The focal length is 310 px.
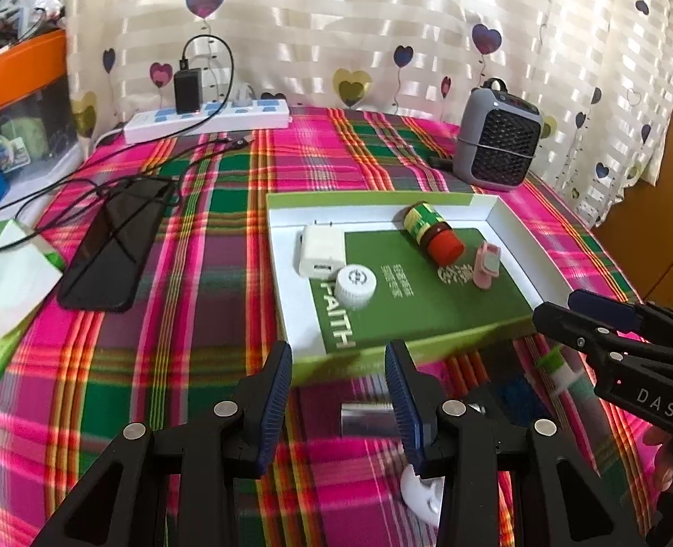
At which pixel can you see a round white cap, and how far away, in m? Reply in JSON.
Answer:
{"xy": [355, 281], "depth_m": 0.207}

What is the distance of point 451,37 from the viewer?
426 mm

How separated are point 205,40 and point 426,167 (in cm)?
40.1

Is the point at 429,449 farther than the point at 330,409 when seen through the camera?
No

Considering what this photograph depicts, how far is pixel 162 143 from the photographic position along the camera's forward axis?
35.9 cm

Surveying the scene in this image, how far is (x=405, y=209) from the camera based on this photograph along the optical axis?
0.917 feet

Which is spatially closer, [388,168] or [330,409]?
[330,409]

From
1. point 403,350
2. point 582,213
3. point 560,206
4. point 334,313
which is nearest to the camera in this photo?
point 403,350

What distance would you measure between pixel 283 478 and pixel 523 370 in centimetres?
18.2

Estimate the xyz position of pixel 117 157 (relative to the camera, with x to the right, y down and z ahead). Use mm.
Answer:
(-300, -157, 329)

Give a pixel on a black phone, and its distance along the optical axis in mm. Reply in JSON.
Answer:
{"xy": [116, 243], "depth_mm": 215}

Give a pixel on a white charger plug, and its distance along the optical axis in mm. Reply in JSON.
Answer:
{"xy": [319, 251], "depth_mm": 220}

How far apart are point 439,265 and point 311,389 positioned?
0.145 meters

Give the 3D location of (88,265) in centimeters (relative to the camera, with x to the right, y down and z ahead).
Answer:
(-20.2, -0.6, 19.6)

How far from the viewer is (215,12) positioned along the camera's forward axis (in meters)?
0.328

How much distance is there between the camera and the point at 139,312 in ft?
0.616

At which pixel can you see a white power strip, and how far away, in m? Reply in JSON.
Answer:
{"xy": [250, 120], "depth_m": 0.395}

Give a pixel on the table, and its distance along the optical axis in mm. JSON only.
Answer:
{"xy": [185, 279], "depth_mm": 213}

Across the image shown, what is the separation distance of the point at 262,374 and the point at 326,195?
0.611ft

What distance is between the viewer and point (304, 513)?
0.407 feet

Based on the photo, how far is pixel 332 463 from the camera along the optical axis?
145 mm

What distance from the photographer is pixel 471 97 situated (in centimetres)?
30.6
